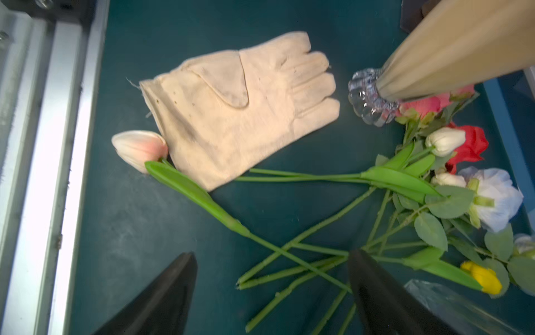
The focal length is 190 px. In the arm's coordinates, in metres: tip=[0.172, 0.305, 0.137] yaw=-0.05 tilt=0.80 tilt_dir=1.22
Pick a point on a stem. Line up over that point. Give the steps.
Stem: at (329, 220)
Where the gripper would land: (234, 240)
Offset right in the picture ≈ 0.124 m
Offset up in the picture ≈ 0.022 m
Picture right, in the arm's axes = (cos(yaw), sin(yaw)) = (cos(-0.05), sin(-0.05)) = (0.999, -0.050)
Picture up, in the arm's axes = (-sin(yaw), cos(yaw)) = (0.050, 0.999)
Move = offset right · picture right + offset up · picture up = 0.124 · (0.999, -0.050) + 0.022 · (0.050, 0.999) = (0.125, 0.016) m
Target = tip + move = (0.172, 0.305) + (0.125, 0.016) = (0.297, 0.321) m
Distance to move = √(0.125² + 0.016²) = 0.126 m
Lined up to begin with (within 0.02 m)? 0.126 ≥ 0.02, so no
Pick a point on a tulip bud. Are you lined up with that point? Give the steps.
Tulip bud: at (140, 145)
Where the gripper would land: (234, 240)
Offset right in the picture ≈ -0.101 m
Offset up in the picture ≈ 0.084 m
Picture right, in the arm's axes = (cos(yaw), sin(yaw)) = (cos(-0.05), sin(-0.05)) = (0.999, -0.050)
Picture up, in the arm's axes = (-sin(yaw), cos(yaw)) = (0.050, 0.999)
Move = offset right · picture right + offset up · picture up = -0.101 · (0.999, -0.050) + 0.084 · (0.050, 0.999) = (-0.097, 0.089) m
Target = tip + move = (0.172, 0.305) + (-0.097, 0.089) = (0.075, 0.394) m
Distance to move = √((-0.097)² + 0.089²) = 0.132 m
Lined up (within 0.02 m)? 0.132 ≥ 0.02, so no
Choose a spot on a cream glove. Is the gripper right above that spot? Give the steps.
Cream glove: at (235, 103)
Where the gripper would land: (234, 240)
Offset right in the picture ≈ -0.012 m
Offset up in the picture ≈ 0.153 m
Picture right, in the arm's axes = (cos(yaw), sin(yaw)) = (cos(-0.05), sin(-0.05)) = (0.999, -0.050)
Picture up, in the arm's axes = (-sin(yaw), cos(yaw)) = (0.050, 0.999)
Move = offset right · picture right + offset up · picture up = -0.012 · (0.999, -0.050) + 0.153 · (0.050, 0.999) = (-0.004, 0.153) m
Target = tip + move = (0.172, 0.305) + (-0.004, 0.153) = (0.168, 0.458) m
Distance to move = √((-0.004)² + 0.153²) = 0.153 m
Lined up (within 0.02 m)? 0.153 ≥ 0.02, so no
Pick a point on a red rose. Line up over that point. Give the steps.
Red rose: at (469, 151)
Where the gripper would land: (234, 240)
Offset right in the picture ≈ 0.340 m
Offset up in the picture ≈ 0.117 m
Picture right, in the arm's axes = (cos(yaw), sin(yaw)) = (cos(-0.05), sin(-0.05)) = (0.999, -0.050)
Picture up, in the arm's axes = (-sin(yaw), cos(yaw)) = (0.050, 0.999)
Move = offset right · picture right + offset up · picture up = 0.340 · (0.999, -0.050) + 0.117 · (0.050, 0.999) = (0.346, 0.100) m
Target = tip + move = (0.172, 0.305) + (0.346, 0.100) = (0.518, 0.405) m
Distance to move = √(0.346² + 0.100²) = 0.360 m
Lined up to begin with (within 0.02 m)? 0.360 ≥ 0.02, so no
